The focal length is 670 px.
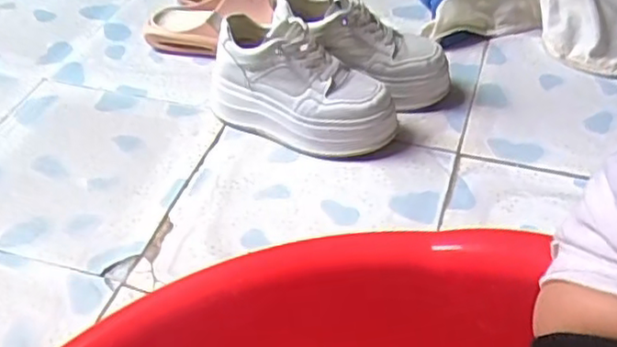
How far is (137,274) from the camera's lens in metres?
0.705

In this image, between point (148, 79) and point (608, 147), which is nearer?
point (608, 147)

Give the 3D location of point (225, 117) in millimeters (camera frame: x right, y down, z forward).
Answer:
(-107, -72, 865)

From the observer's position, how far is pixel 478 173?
2.668ft

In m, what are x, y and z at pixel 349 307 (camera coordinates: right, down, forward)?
(0.028, 0.090, 0.450)

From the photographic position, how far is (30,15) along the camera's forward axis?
1.110 m

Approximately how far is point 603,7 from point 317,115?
487 millimetres

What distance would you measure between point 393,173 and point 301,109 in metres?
0.135

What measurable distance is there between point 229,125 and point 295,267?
1.525 ft

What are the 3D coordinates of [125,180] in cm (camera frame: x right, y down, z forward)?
(-22.2, 0.8, 81.2)

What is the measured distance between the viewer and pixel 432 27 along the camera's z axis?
39.50 inches

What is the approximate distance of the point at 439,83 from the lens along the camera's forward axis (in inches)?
34.94

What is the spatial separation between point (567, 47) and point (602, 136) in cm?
18.1

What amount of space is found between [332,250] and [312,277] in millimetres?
24

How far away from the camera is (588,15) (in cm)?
97.2

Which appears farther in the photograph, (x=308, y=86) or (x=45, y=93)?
(x=45, y=93)

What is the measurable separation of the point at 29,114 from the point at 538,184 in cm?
67.3

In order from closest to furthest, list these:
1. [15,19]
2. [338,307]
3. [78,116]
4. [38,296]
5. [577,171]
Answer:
[338,307] → [38,296] → [577,171] → [78,116] → [15,19]

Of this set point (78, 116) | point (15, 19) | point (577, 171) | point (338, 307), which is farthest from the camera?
point (15, 19)

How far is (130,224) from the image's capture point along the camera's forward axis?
75.2 centimetres

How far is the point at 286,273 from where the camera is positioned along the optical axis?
0.427 metres

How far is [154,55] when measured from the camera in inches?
39.61

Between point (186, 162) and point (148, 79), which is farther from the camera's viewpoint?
point (148, 79)
